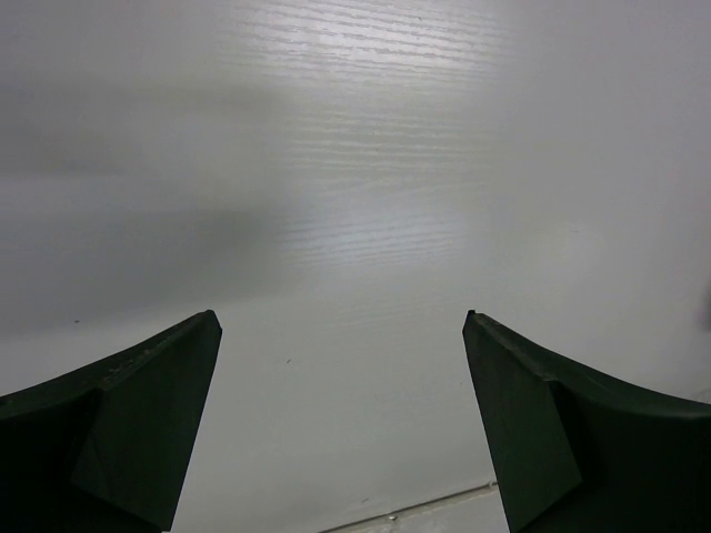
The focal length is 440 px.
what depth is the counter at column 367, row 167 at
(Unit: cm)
22.0
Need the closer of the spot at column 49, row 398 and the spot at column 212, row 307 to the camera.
spot at column 49, row 398
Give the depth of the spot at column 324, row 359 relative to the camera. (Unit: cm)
27.2
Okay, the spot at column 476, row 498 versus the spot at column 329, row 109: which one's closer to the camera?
spot at column 329, row 109
